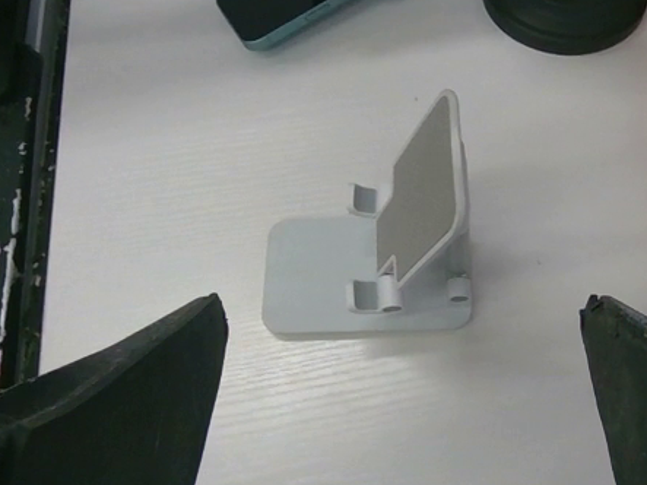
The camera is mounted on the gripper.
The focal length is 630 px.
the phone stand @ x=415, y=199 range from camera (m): 0.263
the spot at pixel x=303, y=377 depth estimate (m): 0.330
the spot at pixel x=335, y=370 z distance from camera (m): 0.329
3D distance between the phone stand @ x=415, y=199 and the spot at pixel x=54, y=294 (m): 0.221
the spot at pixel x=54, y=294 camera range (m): 0.372
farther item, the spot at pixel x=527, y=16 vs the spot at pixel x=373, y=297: spot at pixel x=527, y=16
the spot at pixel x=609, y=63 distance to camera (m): 0.386
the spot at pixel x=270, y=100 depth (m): 0.409
